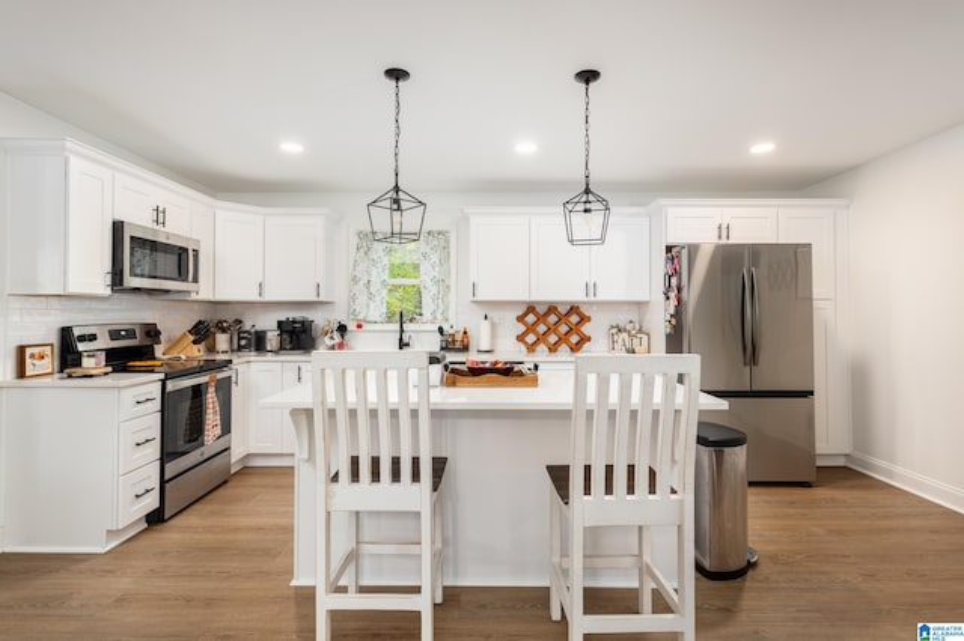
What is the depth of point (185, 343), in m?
3.949
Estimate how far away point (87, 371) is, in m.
2.797
